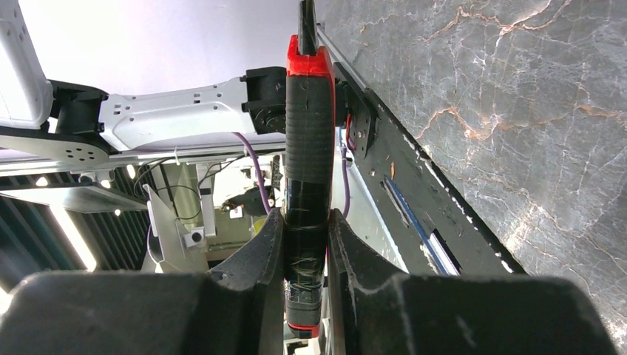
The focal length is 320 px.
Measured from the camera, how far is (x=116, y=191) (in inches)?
30.31

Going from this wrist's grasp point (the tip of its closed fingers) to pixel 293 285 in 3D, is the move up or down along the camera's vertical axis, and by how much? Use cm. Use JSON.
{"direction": "down", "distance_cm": 2.3}

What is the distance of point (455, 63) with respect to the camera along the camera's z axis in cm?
22.6

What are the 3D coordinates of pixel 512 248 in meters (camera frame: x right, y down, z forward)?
(0.119, 0.041, 0.188)

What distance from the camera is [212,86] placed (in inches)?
16.71

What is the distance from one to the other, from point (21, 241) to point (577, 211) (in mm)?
3712

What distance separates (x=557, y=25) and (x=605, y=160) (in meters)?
0.066

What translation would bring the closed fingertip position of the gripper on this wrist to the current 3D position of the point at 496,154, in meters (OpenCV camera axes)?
(0.114, -0.032, 0.045)

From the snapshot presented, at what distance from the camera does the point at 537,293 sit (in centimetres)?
3.3

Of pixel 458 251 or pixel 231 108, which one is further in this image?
pixel 231 108

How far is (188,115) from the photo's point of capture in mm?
411

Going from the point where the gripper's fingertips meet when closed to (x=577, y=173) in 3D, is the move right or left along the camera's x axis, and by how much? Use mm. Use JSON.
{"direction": "right", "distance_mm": 123}

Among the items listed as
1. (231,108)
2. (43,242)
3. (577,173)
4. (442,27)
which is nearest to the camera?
(577,173)

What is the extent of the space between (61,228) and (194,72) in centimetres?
341.1

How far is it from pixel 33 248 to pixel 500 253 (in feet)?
12.322

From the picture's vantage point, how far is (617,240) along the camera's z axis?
0.429ft

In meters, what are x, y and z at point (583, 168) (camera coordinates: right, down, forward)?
(0.122, -0.004, 0.142)

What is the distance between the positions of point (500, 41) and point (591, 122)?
0.074 meters

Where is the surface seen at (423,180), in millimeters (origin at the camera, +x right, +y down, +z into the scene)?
(100, 2, 287)

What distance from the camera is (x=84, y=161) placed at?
441 millimetres

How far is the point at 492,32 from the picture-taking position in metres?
0.188

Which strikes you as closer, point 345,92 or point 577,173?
point 577,173

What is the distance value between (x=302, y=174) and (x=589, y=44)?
5.34 inches

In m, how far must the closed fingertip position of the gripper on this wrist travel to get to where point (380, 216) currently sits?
0.262

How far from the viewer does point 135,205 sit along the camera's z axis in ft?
2.803

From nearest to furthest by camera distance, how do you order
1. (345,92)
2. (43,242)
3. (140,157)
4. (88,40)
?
(345,92) → (88,40) → (140,157) → (43,242)

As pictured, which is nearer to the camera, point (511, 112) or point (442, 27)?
point (511, 112)
